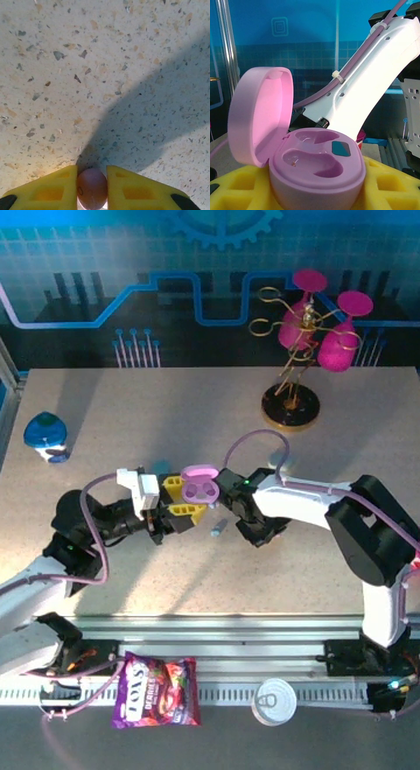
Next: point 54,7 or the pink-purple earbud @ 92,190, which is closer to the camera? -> point 54,7
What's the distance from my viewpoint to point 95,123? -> 8.7 cm
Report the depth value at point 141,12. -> 7.7 cm
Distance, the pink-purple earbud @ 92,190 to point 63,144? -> 2.5 cm
